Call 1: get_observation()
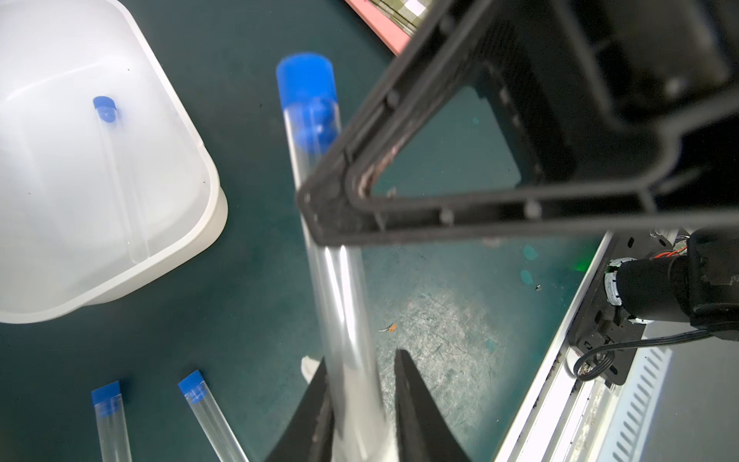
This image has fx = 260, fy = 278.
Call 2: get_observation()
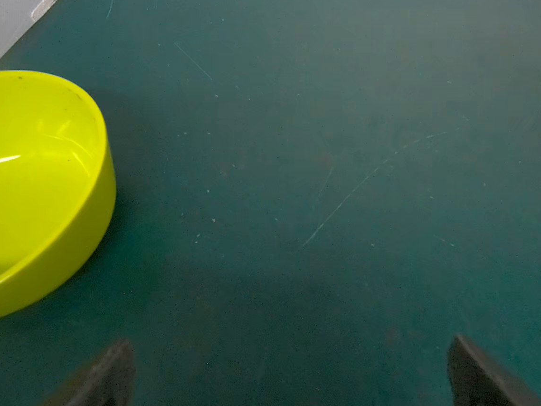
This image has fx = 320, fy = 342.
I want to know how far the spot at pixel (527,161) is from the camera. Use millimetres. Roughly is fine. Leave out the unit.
191

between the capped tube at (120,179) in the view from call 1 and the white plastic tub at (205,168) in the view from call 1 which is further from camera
capped tube

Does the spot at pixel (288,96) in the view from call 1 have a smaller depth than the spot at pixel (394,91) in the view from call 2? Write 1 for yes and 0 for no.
1

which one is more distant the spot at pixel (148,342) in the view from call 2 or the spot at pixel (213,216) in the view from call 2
spot at pixel (213,216) in the view from call 2

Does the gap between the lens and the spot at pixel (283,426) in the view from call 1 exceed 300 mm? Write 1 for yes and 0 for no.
0

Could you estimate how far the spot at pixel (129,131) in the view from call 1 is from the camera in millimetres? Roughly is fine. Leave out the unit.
257

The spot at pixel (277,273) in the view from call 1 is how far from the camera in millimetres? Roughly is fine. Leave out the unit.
251

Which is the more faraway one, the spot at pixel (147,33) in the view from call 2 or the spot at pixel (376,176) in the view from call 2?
spot at pixel (147,33) in the view from call 2

